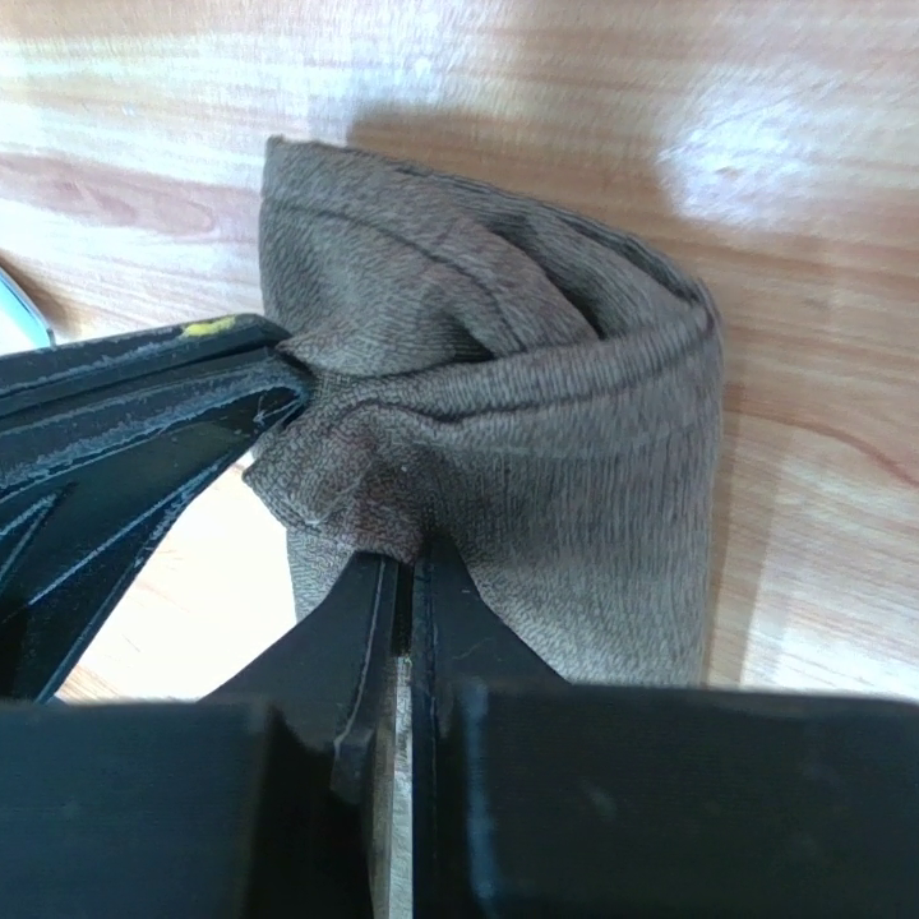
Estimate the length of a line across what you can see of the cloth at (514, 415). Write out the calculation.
Real size ≈ 6.1 cm
Opposite edges: (312, 402), (719, 430)
Apparent size = √((719 − 312)² + (430 − 402)²) = 408 px
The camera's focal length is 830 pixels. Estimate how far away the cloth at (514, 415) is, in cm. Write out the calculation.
Depth = focal length × real size ÷ apparent size = 830 × 6.1 ÷ 408 = 12.4 cm
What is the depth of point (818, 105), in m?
0.102
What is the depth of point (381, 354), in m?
0.124
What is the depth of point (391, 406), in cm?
12.4
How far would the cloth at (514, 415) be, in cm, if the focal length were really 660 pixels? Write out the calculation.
Depth = focal length × real size ÷ apparent size = 660 × 6.1 ÷ 408 = 9.9 cm
